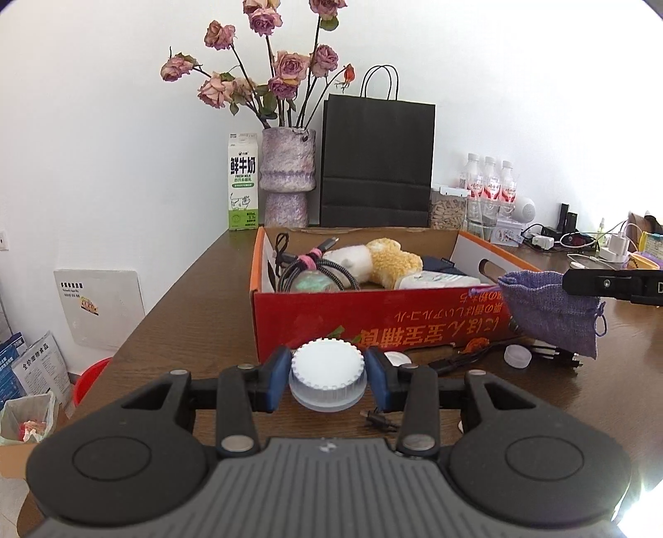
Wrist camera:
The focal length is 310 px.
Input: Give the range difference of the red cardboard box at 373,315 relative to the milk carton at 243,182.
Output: -42.6 centimetres
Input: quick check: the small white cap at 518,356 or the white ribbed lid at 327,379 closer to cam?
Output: the white ribbed lid
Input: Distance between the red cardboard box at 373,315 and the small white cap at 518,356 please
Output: 15.9 centimetres
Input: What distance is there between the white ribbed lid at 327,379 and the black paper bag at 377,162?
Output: 62.4 centimetres
